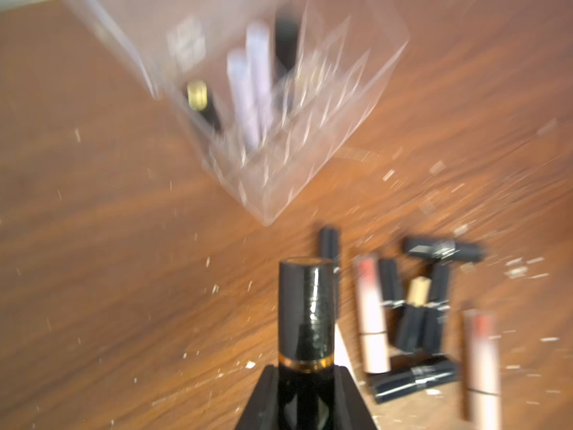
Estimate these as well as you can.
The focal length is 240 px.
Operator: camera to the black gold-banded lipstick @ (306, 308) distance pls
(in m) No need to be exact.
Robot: Approx. 0.07 m.
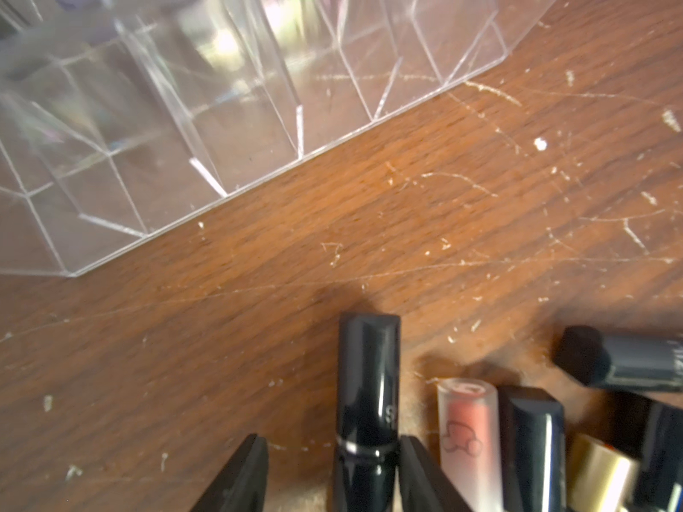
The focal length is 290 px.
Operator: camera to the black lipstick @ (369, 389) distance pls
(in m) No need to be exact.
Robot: Approx. 0.09 m.
